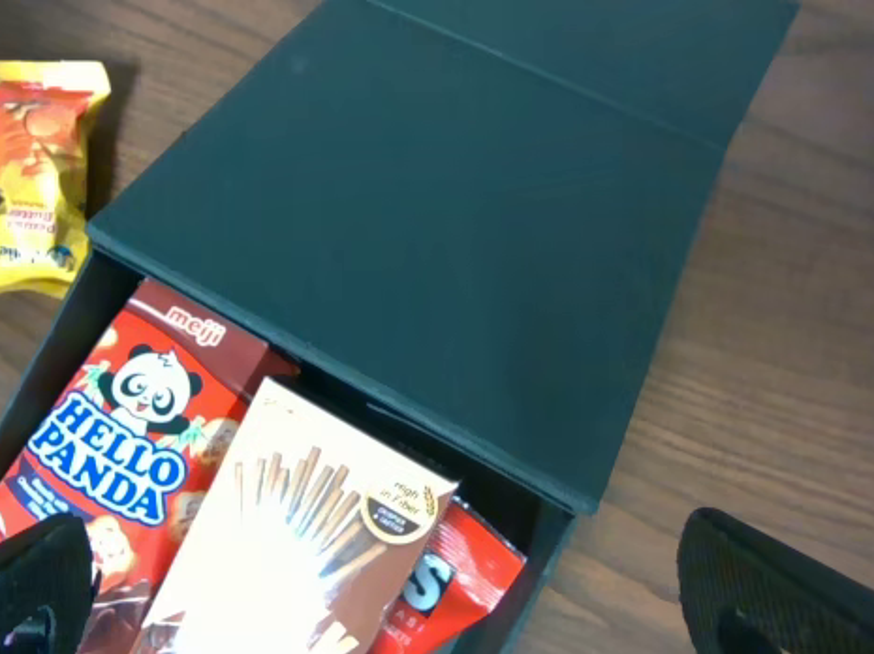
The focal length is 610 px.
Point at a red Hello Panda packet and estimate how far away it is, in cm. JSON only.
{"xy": [115, 463], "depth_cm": 21.7}
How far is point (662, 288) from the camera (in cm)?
22.9
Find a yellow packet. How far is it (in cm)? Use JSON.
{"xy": [36, 100], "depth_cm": 29.0}
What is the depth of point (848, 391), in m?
0.255
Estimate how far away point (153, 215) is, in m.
0.226
